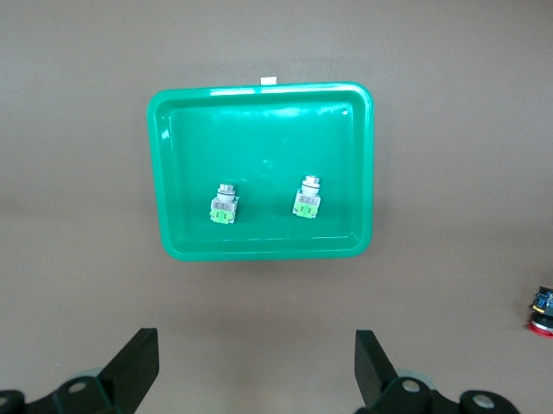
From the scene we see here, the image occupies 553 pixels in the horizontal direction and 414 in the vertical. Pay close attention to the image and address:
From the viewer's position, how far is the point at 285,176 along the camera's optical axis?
53.2cm

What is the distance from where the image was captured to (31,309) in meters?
0.598

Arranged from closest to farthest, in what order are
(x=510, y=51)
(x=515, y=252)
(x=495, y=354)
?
(x=510, y=51) → (x=515, y=252) → (x=495, y=354)

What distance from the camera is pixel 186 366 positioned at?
0.615m

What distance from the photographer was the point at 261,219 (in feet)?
1.799

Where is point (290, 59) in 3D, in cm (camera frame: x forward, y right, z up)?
(49.4, 1.7, 22.5)

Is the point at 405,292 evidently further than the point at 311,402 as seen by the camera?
No

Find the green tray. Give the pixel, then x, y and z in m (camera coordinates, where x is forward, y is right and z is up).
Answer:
(259, 88), at (0.481, -0.028, 0.177)

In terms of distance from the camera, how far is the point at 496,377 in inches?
23.78

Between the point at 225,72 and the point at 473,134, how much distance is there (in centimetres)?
38.9

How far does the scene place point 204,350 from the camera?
607mm

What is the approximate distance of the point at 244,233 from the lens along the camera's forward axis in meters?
0.554

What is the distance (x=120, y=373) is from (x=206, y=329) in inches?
20.22

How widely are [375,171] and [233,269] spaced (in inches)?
11.18

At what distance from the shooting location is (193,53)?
0.496 meters

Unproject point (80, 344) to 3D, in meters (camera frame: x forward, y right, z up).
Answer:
(0.611, -0.365, -0.247)

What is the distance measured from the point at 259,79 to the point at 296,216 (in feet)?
0.716

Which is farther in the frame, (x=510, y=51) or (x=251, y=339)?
(x=251, y=339)
